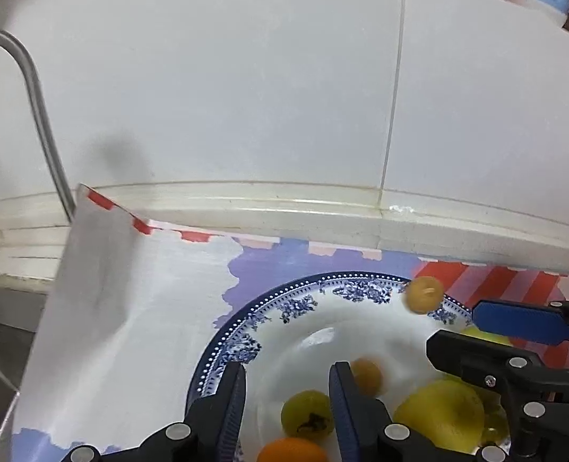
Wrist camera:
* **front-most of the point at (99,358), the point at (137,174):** The point at (99,358)
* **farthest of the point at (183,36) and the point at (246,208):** The point at (246,208)
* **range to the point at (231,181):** 0.274 metres
